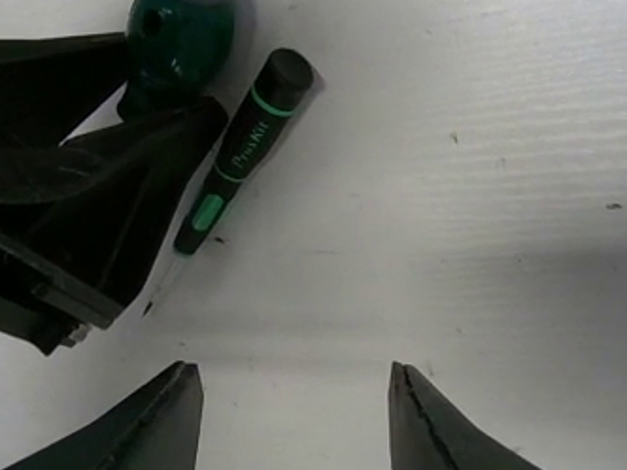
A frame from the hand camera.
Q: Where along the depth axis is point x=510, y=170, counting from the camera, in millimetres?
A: 227 mm
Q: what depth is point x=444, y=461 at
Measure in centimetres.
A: 9.2 cm
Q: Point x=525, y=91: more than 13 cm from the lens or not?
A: yes
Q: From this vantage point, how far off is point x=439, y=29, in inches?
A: 8.8 in
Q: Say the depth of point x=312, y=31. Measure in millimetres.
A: 245 mm
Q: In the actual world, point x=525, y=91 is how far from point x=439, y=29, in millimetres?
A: 32 mm
